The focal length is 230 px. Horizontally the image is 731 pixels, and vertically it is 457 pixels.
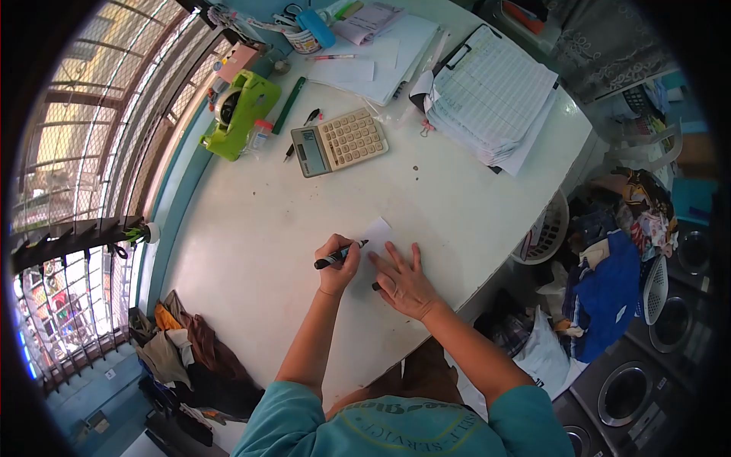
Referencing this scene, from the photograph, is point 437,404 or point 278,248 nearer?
point 437,404

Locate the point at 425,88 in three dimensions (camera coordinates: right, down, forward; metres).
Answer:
(0.104, -0.295, 0.353)

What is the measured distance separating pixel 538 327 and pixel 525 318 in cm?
7.6

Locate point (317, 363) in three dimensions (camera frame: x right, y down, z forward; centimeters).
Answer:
(-9.9, 22.3, 40.1)

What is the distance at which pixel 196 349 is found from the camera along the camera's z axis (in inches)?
20.59

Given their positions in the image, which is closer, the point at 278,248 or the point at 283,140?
the point at 283,140

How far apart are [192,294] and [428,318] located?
2.225ft

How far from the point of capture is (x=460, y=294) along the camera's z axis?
0.46 metres

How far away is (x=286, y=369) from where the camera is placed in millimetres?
375

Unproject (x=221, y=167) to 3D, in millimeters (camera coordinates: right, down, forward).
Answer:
(-366, -196, 470)

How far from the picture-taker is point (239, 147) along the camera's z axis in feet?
1.39

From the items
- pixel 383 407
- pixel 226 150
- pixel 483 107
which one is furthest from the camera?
pixel 226 150

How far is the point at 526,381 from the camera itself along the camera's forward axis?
25.3cm

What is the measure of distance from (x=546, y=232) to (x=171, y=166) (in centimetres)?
138.9

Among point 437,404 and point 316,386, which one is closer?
point 437,404

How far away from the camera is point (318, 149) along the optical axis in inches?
16.68

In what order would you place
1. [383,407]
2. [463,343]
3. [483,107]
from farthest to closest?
[483,107] > [463,343] > [383,407]

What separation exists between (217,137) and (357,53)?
1.159 feet

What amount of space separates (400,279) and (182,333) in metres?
0.73

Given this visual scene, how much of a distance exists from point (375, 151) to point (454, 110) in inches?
7.27

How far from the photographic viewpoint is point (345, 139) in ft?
1.39

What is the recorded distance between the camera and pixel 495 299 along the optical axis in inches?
37.84

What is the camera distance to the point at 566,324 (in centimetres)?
70.1
